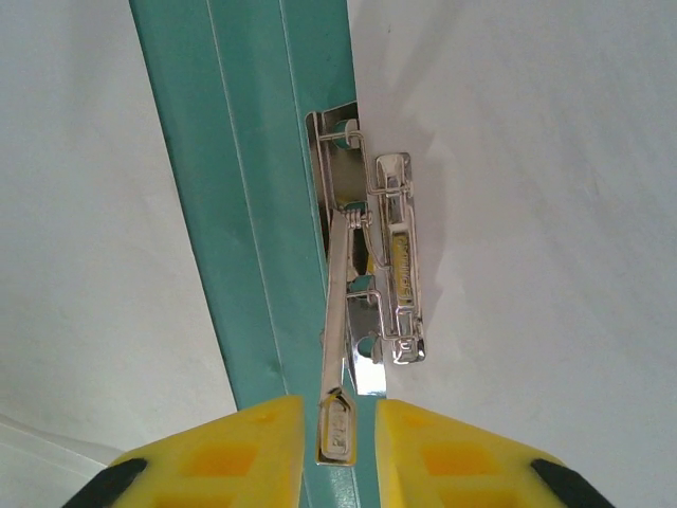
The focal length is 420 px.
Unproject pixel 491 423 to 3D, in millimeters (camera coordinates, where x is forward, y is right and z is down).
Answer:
(153, 57, 62)

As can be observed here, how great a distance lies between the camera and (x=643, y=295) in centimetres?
13.7

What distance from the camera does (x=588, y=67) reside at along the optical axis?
0.12 m

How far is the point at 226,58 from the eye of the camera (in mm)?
118

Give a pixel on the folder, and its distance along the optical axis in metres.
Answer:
(244, 159), 0.126 metres

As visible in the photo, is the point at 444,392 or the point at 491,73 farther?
the point at 444,392

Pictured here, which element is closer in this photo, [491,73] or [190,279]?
[491,73]

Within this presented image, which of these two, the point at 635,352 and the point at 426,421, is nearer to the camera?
the point at 426,421

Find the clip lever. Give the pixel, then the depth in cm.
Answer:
(336, 307), 10.9 cm

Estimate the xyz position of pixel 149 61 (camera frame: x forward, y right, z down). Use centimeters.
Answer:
(11.9, -5.4, -5.6)

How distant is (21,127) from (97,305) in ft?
0.20

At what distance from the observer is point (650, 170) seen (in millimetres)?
125

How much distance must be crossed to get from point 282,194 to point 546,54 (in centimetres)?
8.5

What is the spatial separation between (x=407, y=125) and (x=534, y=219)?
0.163 ft

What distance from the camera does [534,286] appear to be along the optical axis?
13.7cm

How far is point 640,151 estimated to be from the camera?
12.3cm

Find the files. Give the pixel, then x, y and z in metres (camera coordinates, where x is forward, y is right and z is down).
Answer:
(238,191), at (0.129, -0.031, -0.021)

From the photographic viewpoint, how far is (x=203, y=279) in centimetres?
13.9

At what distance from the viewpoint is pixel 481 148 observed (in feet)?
0.41

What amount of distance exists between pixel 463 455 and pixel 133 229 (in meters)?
0.12
